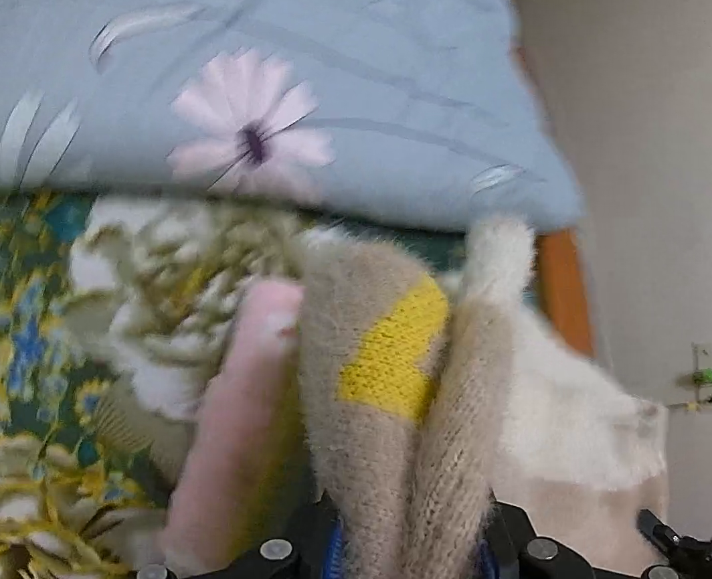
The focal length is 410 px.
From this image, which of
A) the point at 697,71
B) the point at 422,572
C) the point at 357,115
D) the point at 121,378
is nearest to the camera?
the point at 422,572

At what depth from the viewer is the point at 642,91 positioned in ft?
4.32

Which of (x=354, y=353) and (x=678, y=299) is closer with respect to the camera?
(x=354, y=353)

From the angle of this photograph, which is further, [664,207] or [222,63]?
[664,207]

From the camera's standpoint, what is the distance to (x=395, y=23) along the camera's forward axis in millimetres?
401

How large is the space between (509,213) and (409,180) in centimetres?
14.0

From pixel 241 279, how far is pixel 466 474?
0.25m

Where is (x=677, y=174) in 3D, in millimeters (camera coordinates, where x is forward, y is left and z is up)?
(1209, -1211, 524)

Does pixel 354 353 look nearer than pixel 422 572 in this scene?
No

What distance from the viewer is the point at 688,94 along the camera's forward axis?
113.7 centimetres

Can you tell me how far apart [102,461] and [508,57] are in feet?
2.17

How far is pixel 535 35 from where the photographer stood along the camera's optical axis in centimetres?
177.9

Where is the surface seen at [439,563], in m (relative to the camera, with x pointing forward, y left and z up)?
(0.079, -0.018, -0.063)

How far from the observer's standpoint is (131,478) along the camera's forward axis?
0.22m

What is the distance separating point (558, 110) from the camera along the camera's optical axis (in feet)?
5.50

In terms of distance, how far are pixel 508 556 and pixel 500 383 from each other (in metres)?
0.05

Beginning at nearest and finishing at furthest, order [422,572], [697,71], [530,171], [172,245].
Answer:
[422,572], [172,245], [530,171], [697,71]

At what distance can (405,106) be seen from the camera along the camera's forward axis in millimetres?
366

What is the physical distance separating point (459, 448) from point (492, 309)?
0.04m

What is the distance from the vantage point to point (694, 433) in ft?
3.49

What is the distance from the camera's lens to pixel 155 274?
0.27 meters

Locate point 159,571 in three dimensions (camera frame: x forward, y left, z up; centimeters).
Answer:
(6.1, 4.2, -5.3)

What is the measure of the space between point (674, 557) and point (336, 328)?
0.35 metres
